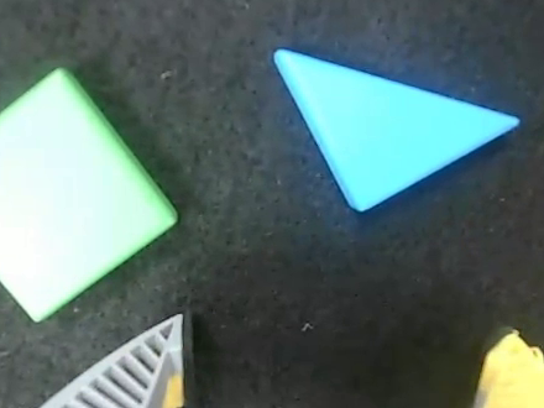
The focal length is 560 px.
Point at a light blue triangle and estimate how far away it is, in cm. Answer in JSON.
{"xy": [386, 125], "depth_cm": 10.5}
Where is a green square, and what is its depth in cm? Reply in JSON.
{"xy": [45, 193], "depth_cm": 10.6}
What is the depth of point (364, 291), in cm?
12.2
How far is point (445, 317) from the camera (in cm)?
12.4
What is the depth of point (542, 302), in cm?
12.3
